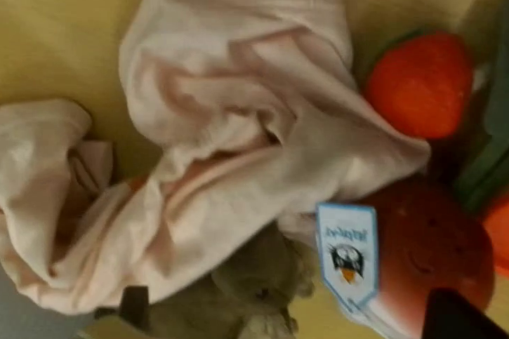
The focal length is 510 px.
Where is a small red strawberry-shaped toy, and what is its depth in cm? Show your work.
Position in the image: (420, 83)
Opposite edges: (402, 132), (440, 31)
Size in the image = √((440 − 402)² + (132 − 31)²) = 108 px
True size ≈ 4.5 cm
Distance from the camera = focal length × true size / size in the image = 510 × 4.5 / 108 = 21.2 cm
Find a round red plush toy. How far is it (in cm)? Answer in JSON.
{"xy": [434, 250], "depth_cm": 21.7}
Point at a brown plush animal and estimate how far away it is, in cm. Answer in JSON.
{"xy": [203, 321], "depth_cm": 30.8}
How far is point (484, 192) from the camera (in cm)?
23.7
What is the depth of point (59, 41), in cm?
29.5
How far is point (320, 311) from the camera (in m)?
0.39
